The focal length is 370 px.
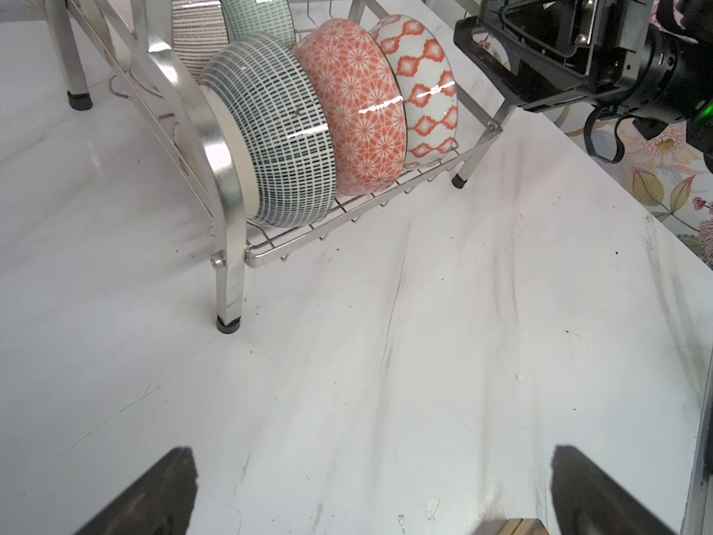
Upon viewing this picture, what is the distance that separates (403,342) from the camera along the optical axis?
30.9 centimetres

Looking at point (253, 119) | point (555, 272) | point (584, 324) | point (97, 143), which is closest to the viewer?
point (253, 119)

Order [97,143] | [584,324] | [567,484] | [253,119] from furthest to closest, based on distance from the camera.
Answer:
[584,324]
[97,143]
[253,119]
[567,484]

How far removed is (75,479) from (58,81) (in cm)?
30.7

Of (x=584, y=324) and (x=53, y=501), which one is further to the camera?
(x=584, y=324)

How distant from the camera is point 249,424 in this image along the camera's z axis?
245mm

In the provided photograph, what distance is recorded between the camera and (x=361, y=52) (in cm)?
22.1

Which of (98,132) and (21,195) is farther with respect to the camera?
(98,132)

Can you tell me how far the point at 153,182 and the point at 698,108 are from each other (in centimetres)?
43.5

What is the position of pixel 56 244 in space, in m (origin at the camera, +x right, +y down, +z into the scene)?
(-0.205, -0.015, 0.262)

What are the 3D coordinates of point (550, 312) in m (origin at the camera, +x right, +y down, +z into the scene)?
(0.209, 0.045, 0.384)

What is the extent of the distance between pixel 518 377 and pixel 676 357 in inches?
9.67

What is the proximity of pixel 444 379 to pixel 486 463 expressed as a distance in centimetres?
6.5

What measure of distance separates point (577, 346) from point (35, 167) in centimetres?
50.0

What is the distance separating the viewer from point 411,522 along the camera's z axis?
24.4 cm

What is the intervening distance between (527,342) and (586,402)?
0.074 m

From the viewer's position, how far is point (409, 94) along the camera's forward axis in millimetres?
257

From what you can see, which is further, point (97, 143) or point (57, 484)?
point (97, 143)

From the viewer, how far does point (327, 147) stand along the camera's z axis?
0.663 ft

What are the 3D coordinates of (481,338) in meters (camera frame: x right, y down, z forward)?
(0.117, 0.062, 0.338)

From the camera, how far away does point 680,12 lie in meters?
0.246

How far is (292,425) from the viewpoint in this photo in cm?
25.2

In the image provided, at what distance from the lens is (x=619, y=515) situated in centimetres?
7.0
